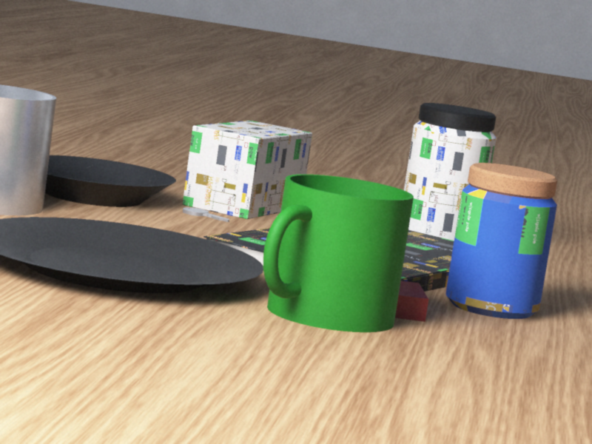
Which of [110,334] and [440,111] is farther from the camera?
[440,111]

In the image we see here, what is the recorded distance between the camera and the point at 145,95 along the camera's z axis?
2.489 metres

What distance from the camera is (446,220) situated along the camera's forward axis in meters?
1.581

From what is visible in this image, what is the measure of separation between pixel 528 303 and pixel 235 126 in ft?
1.365

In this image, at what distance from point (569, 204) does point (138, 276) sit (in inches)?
33.06

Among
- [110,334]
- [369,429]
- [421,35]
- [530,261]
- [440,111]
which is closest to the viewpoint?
[369,429]

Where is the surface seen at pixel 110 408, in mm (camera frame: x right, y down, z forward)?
(-97, 98, 959)

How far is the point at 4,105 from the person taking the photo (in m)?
1.445

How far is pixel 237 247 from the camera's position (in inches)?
55.39

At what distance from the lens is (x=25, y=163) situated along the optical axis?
1464 mm

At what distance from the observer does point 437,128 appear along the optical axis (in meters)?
1.577

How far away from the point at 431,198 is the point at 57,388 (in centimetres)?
65.5

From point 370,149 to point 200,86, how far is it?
0.531 metres

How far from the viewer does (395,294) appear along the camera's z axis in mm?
1245

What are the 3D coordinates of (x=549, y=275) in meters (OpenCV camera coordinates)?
(0.215, 0.045, 1.548)

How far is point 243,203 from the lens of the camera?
1.609 m

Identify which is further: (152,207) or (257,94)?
(257,94)
